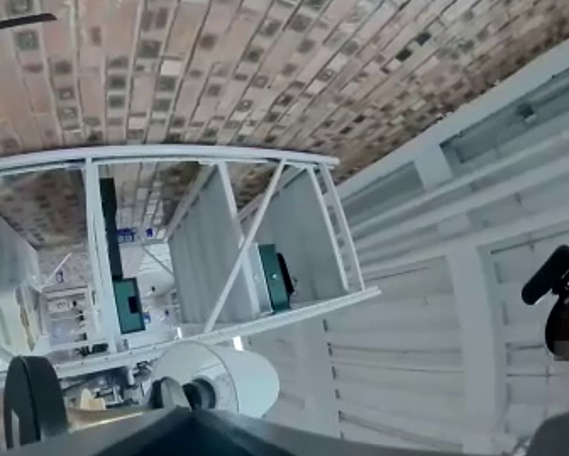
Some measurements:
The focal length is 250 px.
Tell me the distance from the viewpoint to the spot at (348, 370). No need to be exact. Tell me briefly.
2.8 meters or so.
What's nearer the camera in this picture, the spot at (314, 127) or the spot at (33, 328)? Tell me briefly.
Going with the spot at (33, 328).
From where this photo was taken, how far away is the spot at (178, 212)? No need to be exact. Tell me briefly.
Close to 1.5 meters.
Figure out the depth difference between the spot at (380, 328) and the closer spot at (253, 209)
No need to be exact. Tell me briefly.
It's 0.8 meters farther away.
